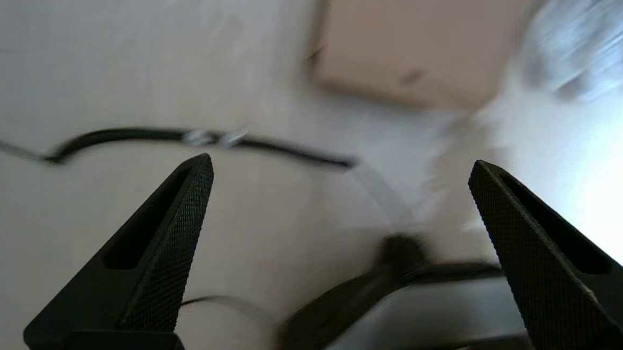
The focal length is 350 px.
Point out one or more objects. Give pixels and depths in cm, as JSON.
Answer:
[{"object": "shoebox", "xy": [415, 46], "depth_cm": 56.2}]

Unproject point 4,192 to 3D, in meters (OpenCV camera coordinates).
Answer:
(-0.542, 0.031, 0.606)

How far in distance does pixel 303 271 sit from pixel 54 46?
0.612 meters

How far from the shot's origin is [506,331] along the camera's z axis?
53.4cm

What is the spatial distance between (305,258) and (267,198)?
0.155 meters

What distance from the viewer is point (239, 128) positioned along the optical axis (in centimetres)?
66.4

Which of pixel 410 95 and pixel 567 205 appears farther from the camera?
pixel 567 205

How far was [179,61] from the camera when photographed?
0.626 m

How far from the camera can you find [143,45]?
2.008 feet

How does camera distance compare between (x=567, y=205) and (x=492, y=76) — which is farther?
(x=567, y=205)

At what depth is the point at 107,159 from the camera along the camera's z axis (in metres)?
0.629

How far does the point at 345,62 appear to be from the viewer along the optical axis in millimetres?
546

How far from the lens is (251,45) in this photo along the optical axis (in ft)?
2.119

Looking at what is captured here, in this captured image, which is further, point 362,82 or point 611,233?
point 611,233

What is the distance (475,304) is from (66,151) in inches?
28.84

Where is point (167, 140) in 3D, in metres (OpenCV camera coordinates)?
(-0.264, -0.064, 0.637)

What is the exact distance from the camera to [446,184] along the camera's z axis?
2.522ft

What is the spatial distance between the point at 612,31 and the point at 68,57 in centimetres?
104.4
